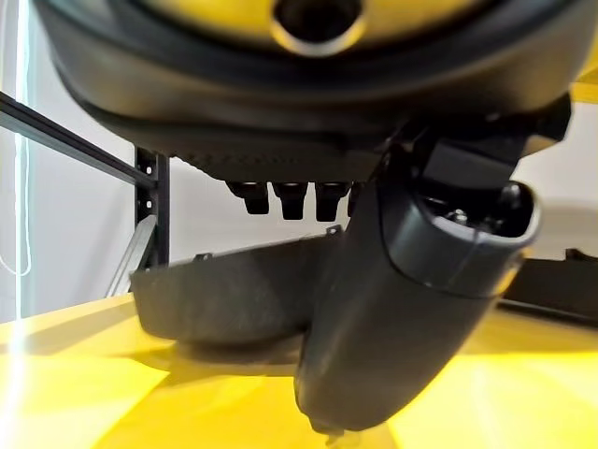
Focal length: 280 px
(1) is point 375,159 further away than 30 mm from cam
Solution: yes
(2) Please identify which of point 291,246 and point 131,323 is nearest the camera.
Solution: It looks like point 291,246 is nearer.
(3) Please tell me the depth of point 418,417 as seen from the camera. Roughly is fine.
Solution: Depth: 110 mm.
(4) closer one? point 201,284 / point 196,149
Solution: Point 196,149 is closer.
